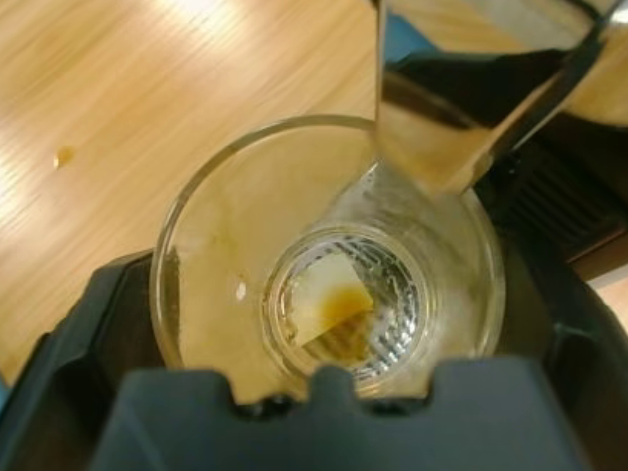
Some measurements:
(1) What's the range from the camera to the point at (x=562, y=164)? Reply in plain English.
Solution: Roughly 0.100 metres from the viewpoint.
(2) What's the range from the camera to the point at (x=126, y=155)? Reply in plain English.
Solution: Roughly 0.240 metres from the viewpoint.
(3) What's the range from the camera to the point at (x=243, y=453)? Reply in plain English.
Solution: Roughly 0.048 metres from the viewpoint.
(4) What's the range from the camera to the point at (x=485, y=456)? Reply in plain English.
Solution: Roughly 0.045 metres from the viewpoint.
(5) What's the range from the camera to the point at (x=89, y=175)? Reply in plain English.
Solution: Roughly 0.239 metres from the viewpoint.
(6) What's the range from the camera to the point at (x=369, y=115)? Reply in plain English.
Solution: Roughly 0.232 metres from the viewpoint.
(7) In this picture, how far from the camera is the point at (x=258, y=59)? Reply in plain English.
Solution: 0.249 metres from the camera.
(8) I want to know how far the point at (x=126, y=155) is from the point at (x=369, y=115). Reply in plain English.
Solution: About 0.125 metres apart.
